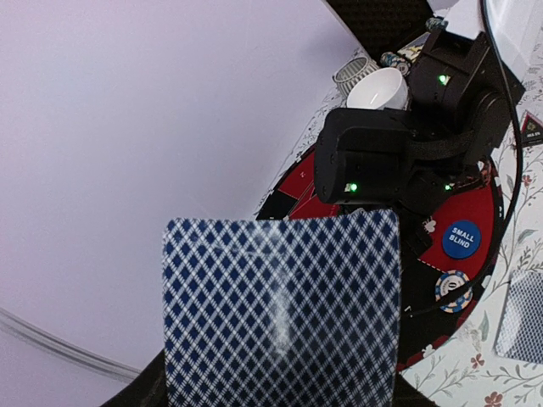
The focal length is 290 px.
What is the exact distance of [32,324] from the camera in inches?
16.95

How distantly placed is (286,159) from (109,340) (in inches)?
23.20

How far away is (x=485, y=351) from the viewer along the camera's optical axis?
0.656ft

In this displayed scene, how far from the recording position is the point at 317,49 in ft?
2.281

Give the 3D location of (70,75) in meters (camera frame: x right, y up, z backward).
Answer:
(-0.379, 0.237, -0.430)

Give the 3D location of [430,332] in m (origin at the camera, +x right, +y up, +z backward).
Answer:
(0.174, -0.143, -0.255)

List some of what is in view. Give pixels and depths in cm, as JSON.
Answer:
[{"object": "blue diamond-backed playing card", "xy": [282, 309], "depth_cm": 6.1}, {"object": "striped chip", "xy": [453, 285], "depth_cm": 25.0}, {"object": "blue small-blind disc", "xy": [462, 239], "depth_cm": 27.9}]

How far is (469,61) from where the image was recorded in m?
0.142

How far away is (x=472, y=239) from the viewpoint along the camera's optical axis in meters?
0.271

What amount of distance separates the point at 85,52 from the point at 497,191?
2.327 feet

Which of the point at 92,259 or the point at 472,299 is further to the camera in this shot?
the point at 92,259

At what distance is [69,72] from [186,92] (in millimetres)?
246

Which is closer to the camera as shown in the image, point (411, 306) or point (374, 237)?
point (374, 237)

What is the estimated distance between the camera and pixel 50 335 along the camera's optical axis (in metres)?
0.450

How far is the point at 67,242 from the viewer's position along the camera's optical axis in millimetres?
467

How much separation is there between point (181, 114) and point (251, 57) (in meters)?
0.213

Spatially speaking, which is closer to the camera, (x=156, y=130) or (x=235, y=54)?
(x=156, y=130)

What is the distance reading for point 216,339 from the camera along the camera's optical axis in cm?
6.1
